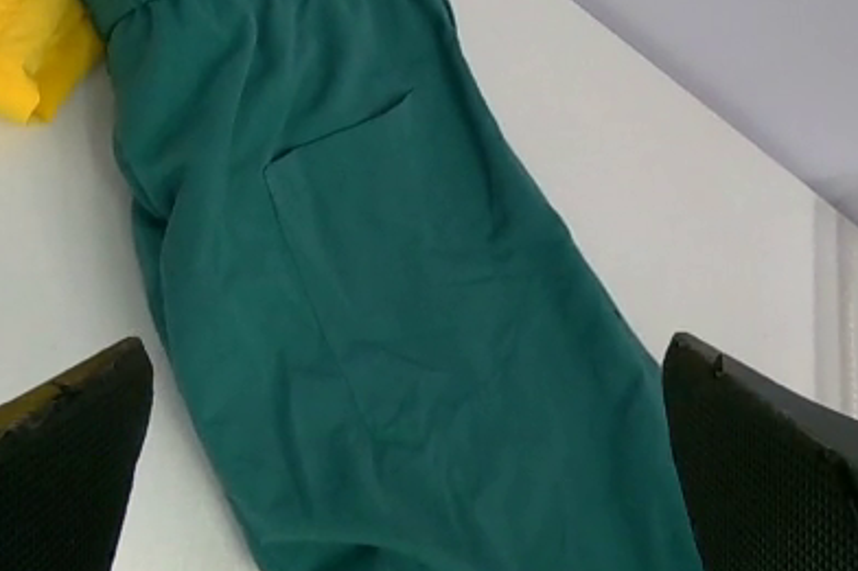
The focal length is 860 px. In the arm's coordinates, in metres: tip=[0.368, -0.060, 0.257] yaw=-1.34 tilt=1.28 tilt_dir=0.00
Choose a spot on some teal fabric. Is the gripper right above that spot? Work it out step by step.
Teal fabric: pixel (423, 397)
Going straight down, the gripper lands at: (39, 452)
Error right in the picture ≈ 0.184 m
Error up in the picture ≈ 0.036 m
Picture right, in the arm's axes = (cos(yaw), sin(yaw)) = (cos(-1.34), sin(-1.34)) = (0.229, -0.973)
Picture up, in the arm's axes = (-sin(yaw), cos(yaw)) = (0.973, 0.229)
Move = error right × picture right + error up × picture up = 0.184 × (0.229, -0.973) + 0.036 × (0.973, 0.229) = (0.077, -0.171) m
New position = tip + move = (0.368, -0.060) + (0.077, -0.171) = (0.445, -0.231) m
Distance to move = √(0.077² + (-0.171)²) = 0.188 m
Lined up (within 0.02 m)? 0.188 ≥ 0.02, so no
